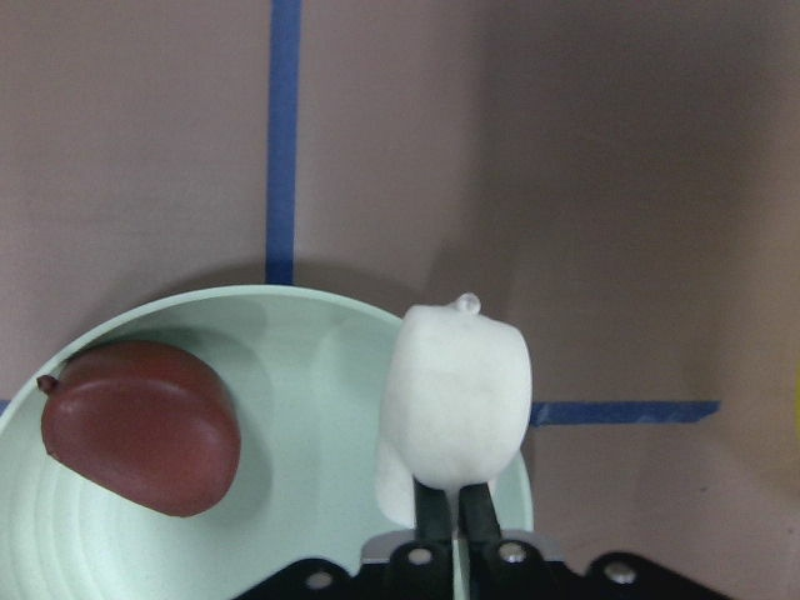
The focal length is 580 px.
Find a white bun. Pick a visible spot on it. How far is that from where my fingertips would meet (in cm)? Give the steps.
Where the fingertips would meet: pixel (448, 510), depth ≈ 16.0 cm
White bun: pixel (456, 400), depth ≈ 15.0 cm
Forward = object depth − fingertip depth = 15.0 − 16.0 = -1.0 cm
Right of the fingertips ≈ 0.1 cm
Down from the fingertips ≈ -3.2 cm
Distance = √(forward² + right² + down²) = √((-1.0)² + 0.1² + (-3.2)²) = 3.4 cm
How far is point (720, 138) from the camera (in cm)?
25.7
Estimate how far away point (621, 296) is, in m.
0.262
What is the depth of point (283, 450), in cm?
25.1
